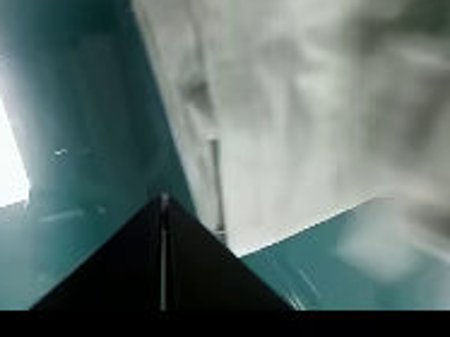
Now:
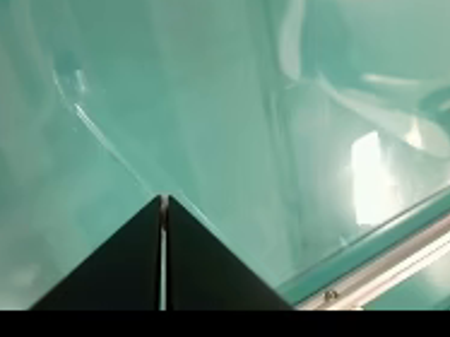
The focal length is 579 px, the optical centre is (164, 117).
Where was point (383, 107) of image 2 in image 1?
out of view
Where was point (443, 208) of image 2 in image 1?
out of view
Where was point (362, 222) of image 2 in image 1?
out of view
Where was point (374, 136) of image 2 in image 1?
out of view
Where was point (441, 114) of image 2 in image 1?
out of view
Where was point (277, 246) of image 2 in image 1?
out of view
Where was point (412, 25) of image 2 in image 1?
out of view
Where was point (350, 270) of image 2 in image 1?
out of view
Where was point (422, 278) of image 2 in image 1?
out of view
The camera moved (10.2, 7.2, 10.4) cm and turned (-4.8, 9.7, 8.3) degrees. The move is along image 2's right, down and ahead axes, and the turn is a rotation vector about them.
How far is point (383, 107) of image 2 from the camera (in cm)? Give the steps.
Match in image 1: out of view, so can't triangulate
Depth ≈ 41.5 cm
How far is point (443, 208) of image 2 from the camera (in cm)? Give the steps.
Match in image 1: out of view, so can't triangulate
Depth ≈ 49.1 cm
